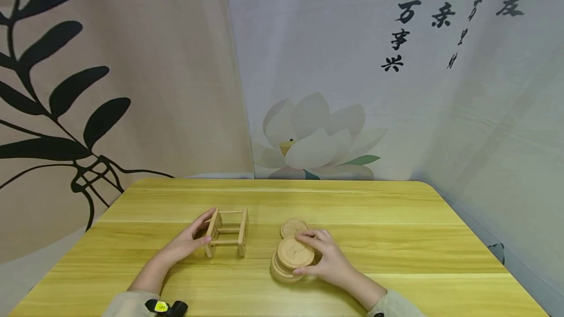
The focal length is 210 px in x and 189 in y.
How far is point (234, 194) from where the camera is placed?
2.110ft

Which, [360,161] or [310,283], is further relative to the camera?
[360,161]

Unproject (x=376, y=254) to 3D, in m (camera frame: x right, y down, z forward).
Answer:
(0.209, 0.246, 0.490)

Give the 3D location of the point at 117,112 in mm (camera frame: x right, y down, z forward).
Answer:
(-434, -131, 544)

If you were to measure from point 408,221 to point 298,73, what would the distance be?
0.526 metres

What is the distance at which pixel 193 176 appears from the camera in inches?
26.99

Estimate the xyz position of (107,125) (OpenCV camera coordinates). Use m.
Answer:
(-0.468, -0.097, 0.553)

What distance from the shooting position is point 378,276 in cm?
44.8

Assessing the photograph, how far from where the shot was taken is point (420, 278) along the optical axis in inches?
17.34

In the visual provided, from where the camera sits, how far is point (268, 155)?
66.4 centimetres

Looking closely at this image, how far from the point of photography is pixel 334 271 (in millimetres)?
394

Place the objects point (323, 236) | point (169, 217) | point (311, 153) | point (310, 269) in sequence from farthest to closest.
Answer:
point (311, 153) > point (169, 217) > point (323, 236) > point (310, 269)

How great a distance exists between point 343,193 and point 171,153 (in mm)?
537

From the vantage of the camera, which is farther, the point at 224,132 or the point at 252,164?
the point at 252,164

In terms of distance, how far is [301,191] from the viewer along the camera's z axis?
0.668m

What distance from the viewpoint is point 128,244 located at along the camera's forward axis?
19.65 inches

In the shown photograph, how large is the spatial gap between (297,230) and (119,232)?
1.459 feet

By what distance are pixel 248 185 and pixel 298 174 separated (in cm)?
17.5

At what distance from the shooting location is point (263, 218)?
1.870 ft

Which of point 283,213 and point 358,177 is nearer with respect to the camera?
point 283,213

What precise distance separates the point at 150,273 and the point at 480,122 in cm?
83.2

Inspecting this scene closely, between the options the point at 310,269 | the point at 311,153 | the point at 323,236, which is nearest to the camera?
the point at 310,269

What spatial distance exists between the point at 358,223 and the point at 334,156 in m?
0.233
